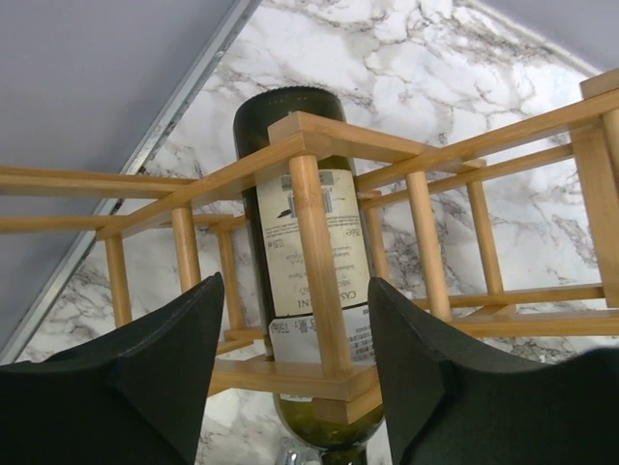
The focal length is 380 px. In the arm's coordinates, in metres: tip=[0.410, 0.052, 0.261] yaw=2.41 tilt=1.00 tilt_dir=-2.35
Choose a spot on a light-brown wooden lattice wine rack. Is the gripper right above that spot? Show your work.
Light-brown wooden lattice wine rack: pixel (344, 391)
Spot straight below the gripper: (292, 285)
Offset right in the picture ≈ 0.020 m
Offset up in the picture ≈ -0.043 m
Picture right, in the arm's axes = (cos(yaw), sin(yaw)) = (cos(2.41), sin(2.41)) = (-0.744, 0.668)
Picture up, in the arm's axes = (-sin(yaw), cos(yaw)) = (-0.668, -0.744)
Move = offset right * picture right + offset up * picture up = 0.020 * (-0.744, 0.668) + (-0.043) * (-0.668, -0.744) = (0.014, 0.045) m
Goal = tip + move = (0.410, 0.052) + (0.014, 0.045) = (0.424, 0.097) m
Distance to move = sqrt(0.014^2 + 0.045^2) = 0.047 m
Lined up (within 0.02 m)? 0.047 >= 0.02, so no
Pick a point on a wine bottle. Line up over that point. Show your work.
Wine bottle: pixel (288, 325)
Spot straight below the gripper: (292, 285)
Offset right in the picture ≈ -0.003 m
Offset up in the picture ≈ -0.021 m
Picture right, in the arm's axes = (cos(yaw), sin(yaw)) = (cos(2.41), sin(2.41)) = (-0.744, 0.668)
Picture up, in the arm's axes = (-sin(yaw), cos(yaw)) = (-0.668, -0.744)
Move = offset right * picture right + offset up * picture up = -0.003 * (-0.744, 0.668) + (-0.021) * (-0.668, -0.744) = (0.016, 0.014) m
Goal = tip + move = (0.410, 0.052) + (0.016, 0.014) = (0.426, 0.066) m
Distance to move = sqrt(0.016^2 + 0.014^2) = 0.021 m
Lined up to begin with (within 0.02 m)? 0.021 >= 0.02, so no
